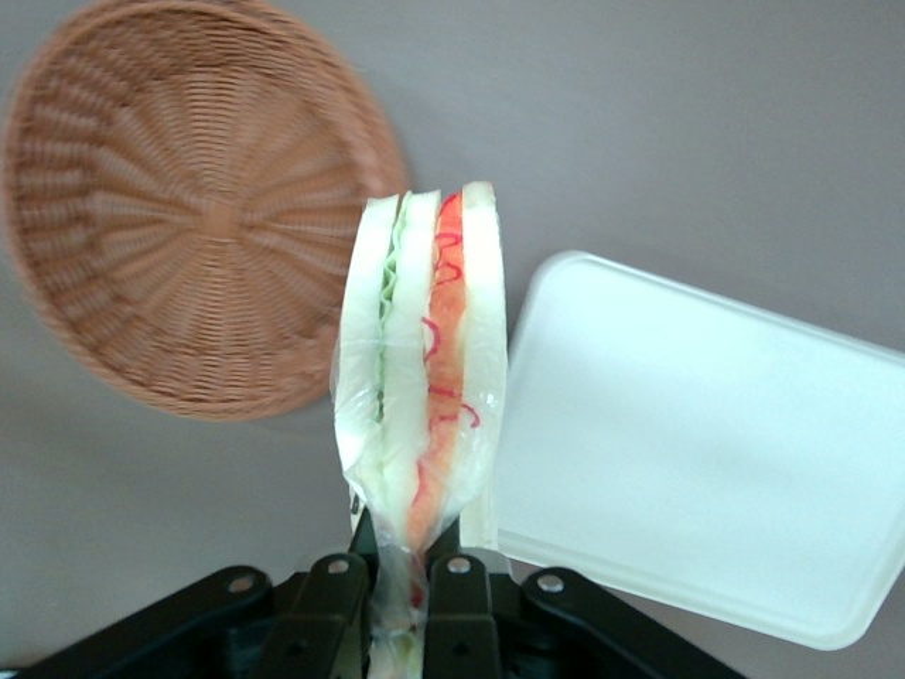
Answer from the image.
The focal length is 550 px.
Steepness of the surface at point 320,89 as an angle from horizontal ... 62°
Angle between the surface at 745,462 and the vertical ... 90°
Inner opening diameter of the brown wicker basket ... 0.27m
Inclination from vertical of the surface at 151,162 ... 88°
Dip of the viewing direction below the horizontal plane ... 78°
